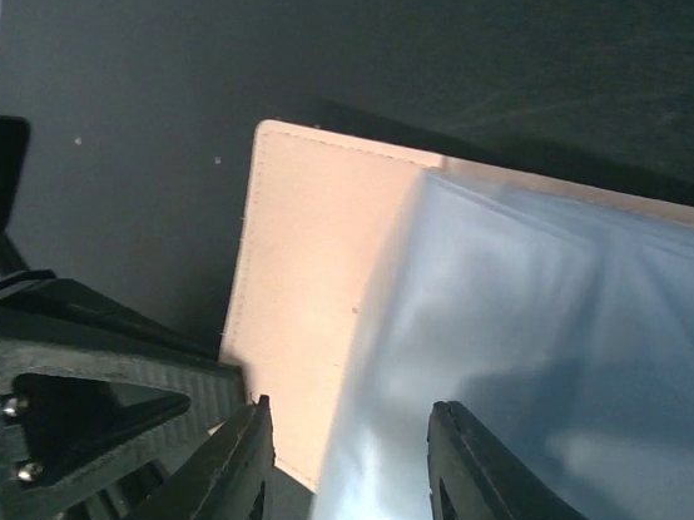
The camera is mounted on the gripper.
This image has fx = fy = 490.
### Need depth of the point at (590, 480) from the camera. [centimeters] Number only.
9.1

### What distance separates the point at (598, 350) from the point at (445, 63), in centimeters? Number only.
7.5

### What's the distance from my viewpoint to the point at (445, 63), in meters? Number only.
0.121

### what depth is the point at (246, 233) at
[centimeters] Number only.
14.6

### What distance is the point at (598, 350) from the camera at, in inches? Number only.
3.6

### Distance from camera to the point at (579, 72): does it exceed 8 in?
No.

